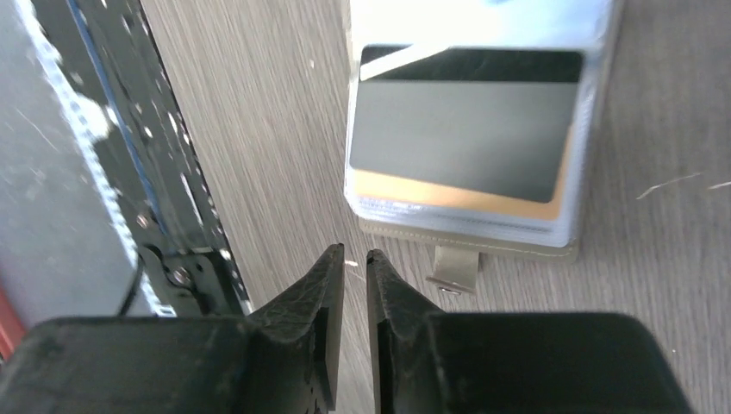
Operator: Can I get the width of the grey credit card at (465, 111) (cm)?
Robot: The physical width of the grey credit card at (465, 111) comes out to 5.3 centimetres.
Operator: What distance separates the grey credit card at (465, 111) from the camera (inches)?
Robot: In this image, the depth of the grey credit card at (465, 111) is roughly 5.7 inches.
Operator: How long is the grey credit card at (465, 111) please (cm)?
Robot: The estimate for the length of the grey credit card at (465, 111) is 8.5 centimetres.
